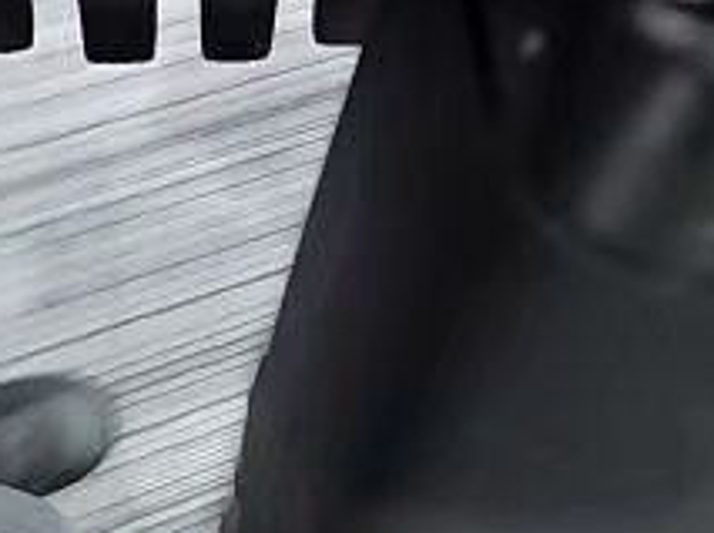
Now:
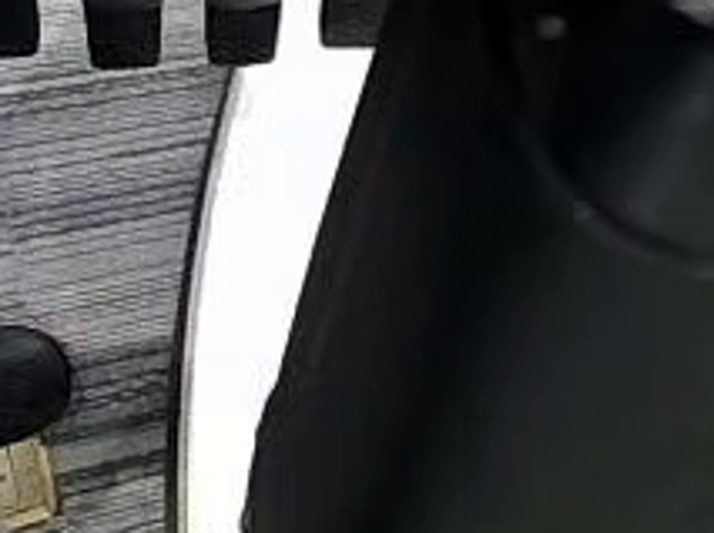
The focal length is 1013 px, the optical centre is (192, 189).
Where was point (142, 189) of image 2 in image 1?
hidden
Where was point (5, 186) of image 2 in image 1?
hidden
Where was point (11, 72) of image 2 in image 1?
hidden
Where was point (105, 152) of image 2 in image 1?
hidden
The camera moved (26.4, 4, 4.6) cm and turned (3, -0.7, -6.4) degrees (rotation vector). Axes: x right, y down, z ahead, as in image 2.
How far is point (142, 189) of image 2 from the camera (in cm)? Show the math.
In image 1: hidden, so can't triangulate
Depth ≈ 65.7 cm
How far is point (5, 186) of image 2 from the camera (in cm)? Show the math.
In image 1: hidden, so can't triangulate
Depth ≈ 63.8 cm
